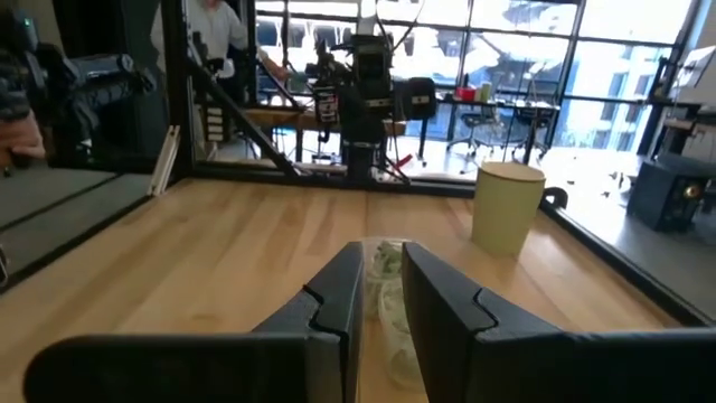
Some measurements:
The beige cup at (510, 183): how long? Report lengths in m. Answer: about 0.137 m
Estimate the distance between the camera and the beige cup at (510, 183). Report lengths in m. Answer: about 0.499 m
